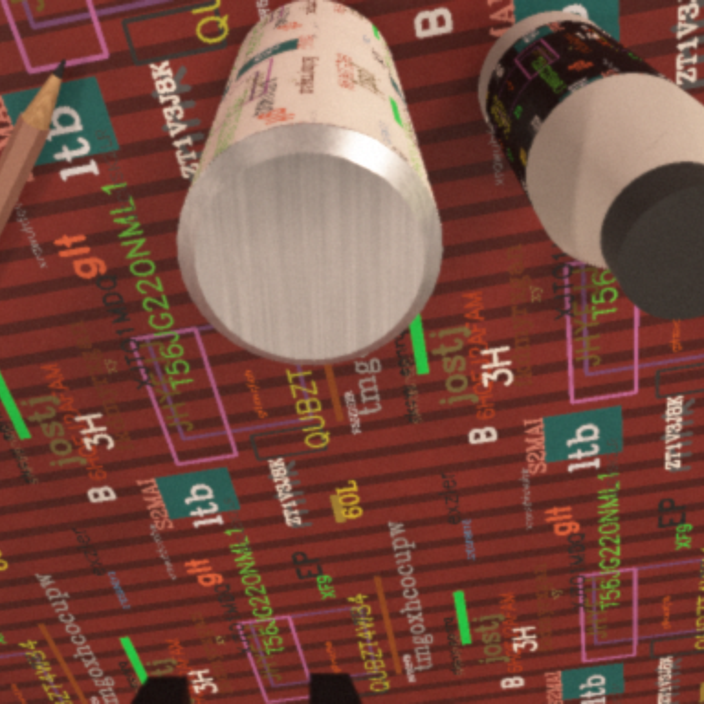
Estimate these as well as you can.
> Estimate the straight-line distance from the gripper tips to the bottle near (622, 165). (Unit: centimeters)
13.4 cm
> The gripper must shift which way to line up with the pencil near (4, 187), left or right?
left
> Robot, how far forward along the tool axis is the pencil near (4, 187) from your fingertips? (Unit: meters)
0.210 m
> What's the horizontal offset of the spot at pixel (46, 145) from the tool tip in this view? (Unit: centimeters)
left 8.5 cm
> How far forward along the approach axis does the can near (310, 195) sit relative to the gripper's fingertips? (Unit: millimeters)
86 mm
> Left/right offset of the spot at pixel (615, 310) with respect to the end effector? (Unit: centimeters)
right 12.3 cm
